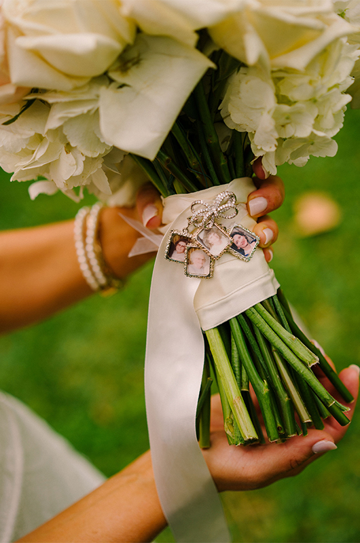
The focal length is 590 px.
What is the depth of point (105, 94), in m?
0.274
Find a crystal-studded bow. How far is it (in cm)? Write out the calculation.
Location: (213, 210)
Edge pixels: (189, 221), (236, 199)
Size in the image = √((236 − 189)² + (221 − 199)²) = 52 px
True size ≈ 2.9 cm
Distance from the camera = focal length × true size / size in the image = 590 × 2.9 / 52 = 32.9 cm
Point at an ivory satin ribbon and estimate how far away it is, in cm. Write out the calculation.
Location: (188, 360)
Edge pixels: (174, 536), (210, 189)
Size in the image = √((210 − 174)² + (536 − 189)²) = 349 px
True size ≈ 20.5 cm
Distance from the camera = focal length × true size / size in the image = 590 × 20.5 / 349 = 34.7 cm
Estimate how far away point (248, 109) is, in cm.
29.3
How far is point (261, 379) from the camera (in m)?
0.336
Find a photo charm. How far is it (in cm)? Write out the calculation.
Location: (213, 240)
Edge pixels: (197, 231), (227, 248)
Size in the image = √((227 − 197)² + (248 − 231)²) = 34 px
True size ≈ 1.9 cm
Distance from the camera = focal length × true size / size in the image = 590 × 1.9 / 34 = 33.0 cm
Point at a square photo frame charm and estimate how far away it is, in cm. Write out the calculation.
Location: (243, 242)
Edge pixels: (238, 225), (248, 261)
Size in the image = √((248 − 238)² + (261 − 225)²) = 37 px
True size ≈ 2.1 cm
Distance from the camera = focal length × true size / size in the image = 590 × 2.1 / 37 = 33.5 cm
